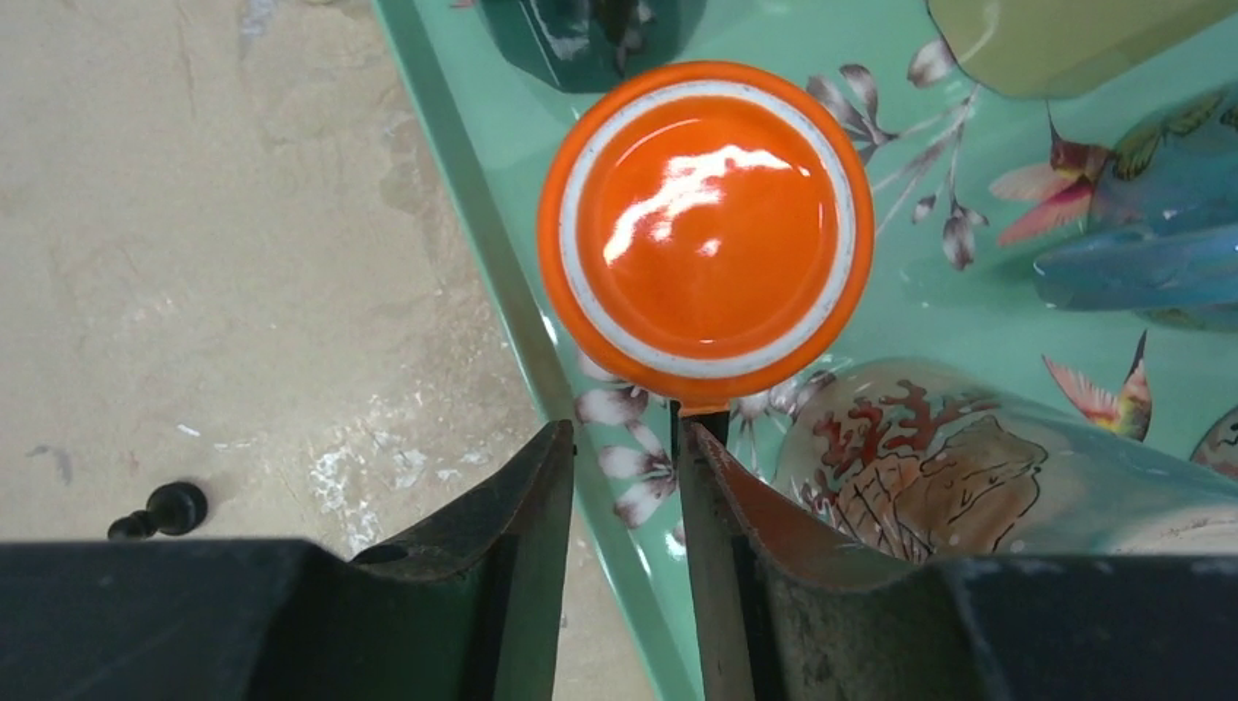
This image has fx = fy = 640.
If you edit the photo so the orange cup and the mug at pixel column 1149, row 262 trade places, would the orange cup then be on the left or right of the mug?
right
Which direction, right or left from the camera's perspective, does the mug travel if someone pushes it directly toward the orange cup?
left
